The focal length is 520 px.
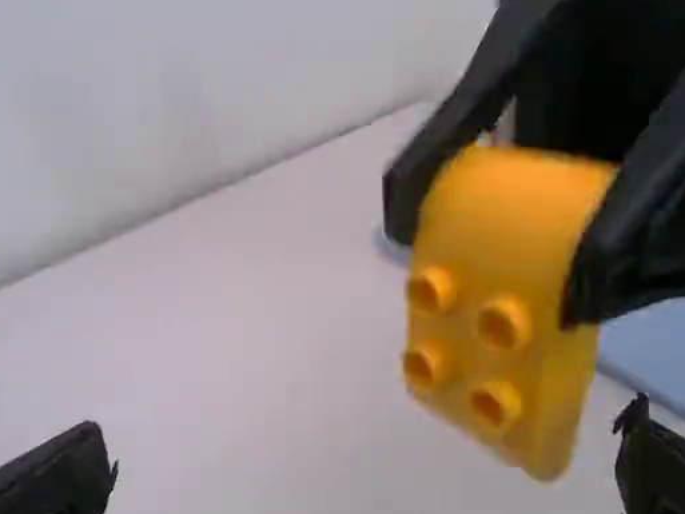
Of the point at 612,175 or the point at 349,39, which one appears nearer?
the point at 612,175

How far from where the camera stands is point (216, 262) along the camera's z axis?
0.51 m

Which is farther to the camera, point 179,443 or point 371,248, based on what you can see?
point 371,248

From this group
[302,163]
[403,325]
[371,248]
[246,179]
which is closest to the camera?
[403,325]

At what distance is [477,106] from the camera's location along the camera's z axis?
100mm

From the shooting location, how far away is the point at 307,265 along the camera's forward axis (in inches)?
20.76

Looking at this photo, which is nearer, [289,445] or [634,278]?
[634,278]

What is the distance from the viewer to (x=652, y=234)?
7.8 centimetres

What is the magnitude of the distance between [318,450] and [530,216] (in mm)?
321

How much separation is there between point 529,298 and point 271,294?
416mm

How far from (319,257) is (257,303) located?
0.318ft

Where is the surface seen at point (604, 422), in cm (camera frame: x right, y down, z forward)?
(22.0, 13.9, 42.6)

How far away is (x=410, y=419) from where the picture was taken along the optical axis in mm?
399

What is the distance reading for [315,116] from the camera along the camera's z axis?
723mm

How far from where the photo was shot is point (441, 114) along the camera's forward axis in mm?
101

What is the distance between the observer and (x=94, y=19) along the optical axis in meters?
0.42

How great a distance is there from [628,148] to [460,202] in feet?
0.25

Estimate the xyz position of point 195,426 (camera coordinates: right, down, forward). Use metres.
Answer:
(-0.102, 0.118, 0.365)

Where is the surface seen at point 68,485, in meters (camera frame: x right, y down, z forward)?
(-0.043, 0.036, 0.083)

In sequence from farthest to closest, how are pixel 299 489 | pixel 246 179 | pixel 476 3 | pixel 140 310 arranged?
1. pixel 476 3
2. pixel 246 179
3. pixel 140 310
4. pixel 299 489

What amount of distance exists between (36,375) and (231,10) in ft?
1.24

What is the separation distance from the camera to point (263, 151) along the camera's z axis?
66.9 cm

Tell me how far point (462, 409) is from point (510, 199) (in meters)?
0.04
